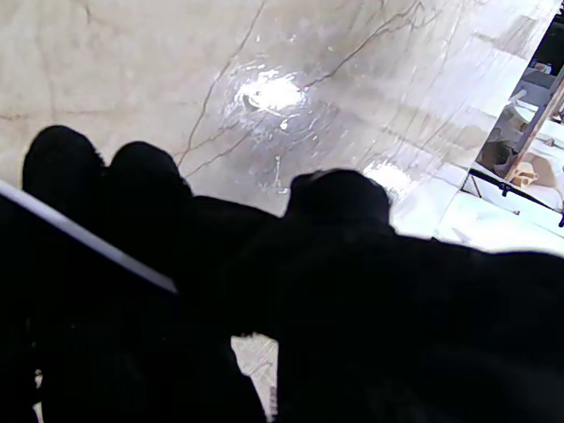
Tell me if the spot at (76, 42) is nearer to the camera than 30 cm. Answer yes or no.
Yes.

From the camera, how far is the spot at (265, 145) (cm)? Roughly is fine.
24 cm.

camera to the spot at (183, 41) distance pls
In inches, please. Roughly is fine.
6 in.

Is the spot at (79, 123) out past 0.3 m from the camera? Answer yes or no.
No.

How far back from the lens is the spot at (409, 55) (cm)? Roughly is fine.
35 cm.

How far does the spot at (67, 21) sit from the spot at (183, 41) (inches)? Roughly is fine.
2 in.

